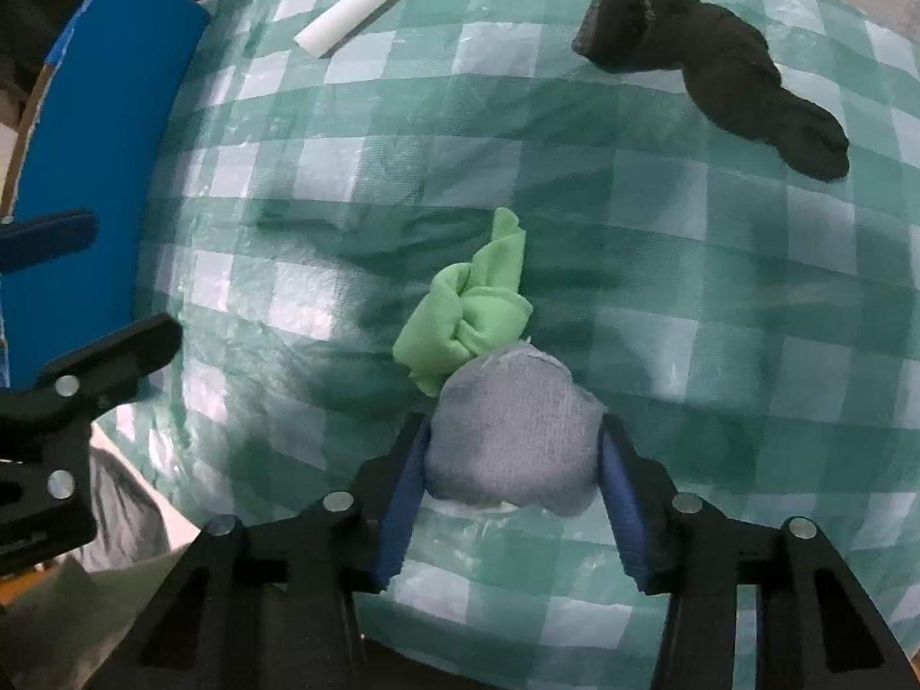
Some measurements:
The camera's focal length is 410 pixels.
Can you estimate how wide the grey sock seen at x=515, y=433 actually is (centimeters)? Looks like 4.4 cm.
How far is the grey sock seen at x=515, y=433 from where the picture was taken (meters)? About 0.097 m from the camera.
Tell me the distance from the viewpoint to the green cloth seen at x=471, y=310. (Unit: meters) Roughly 0.124 m.
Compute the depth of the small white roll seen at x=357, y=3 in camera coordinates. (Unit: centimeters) Maybe 14.7 cm.
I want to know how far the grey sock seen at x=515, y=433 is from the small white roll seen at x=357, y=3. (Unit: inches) Roughly 8.2 in.
